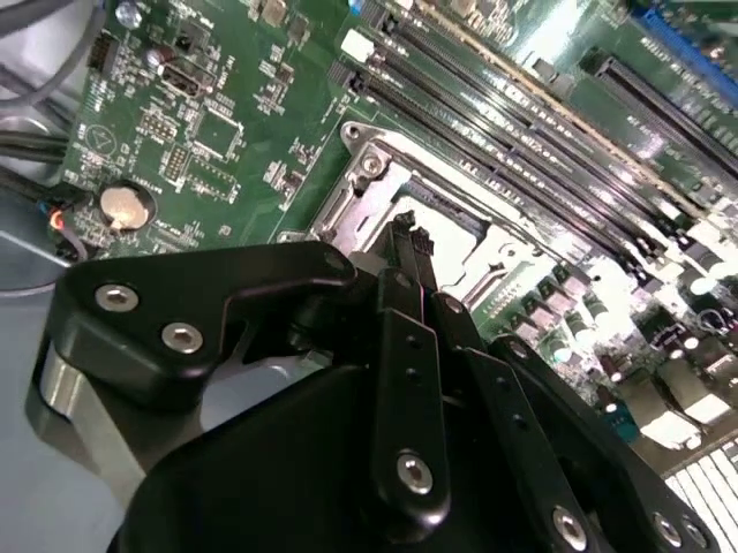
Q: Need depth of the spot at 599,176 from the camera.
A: 0.177 m.
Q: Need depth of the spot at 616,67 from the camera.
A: 0.150 m.
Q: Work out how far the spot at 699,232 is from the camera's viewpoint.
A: 0.173 m.
